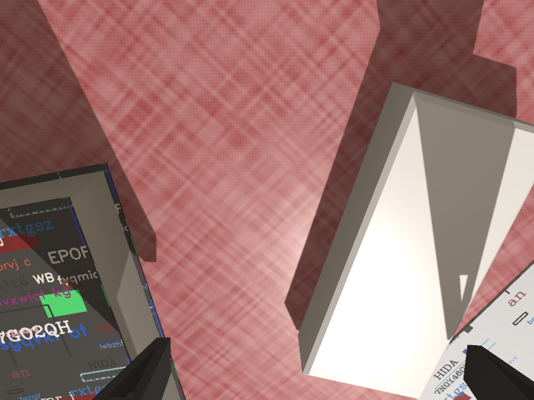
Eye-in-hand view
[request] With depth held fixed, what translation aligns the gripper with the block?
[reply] To aim the arm at the block, jog it 2.5 centimeters right and 3.3 centimeters up.
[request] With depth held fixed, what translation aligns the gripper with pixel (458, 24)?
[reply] To aim the arm at pixel (458, 24), jog it 3.7 centimeters right and 8.8 centimeters up.
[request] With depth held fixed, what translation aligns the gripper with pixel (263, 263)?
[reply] To aim the arm at pixel (263, 263), jog it 1.5 centimeters left and 1.8 centimeters up.
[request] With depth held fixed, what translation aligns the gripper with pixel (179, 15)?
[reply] To aim the arm at pixel (179, 15), jog it 3.7 centimeters left and 9.0 centimeters up.
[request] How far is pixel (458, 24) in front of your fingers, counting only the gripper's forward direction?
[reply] The gripper's remaining advance to be level with pixel (458, 24) is 1.4 centimeters.
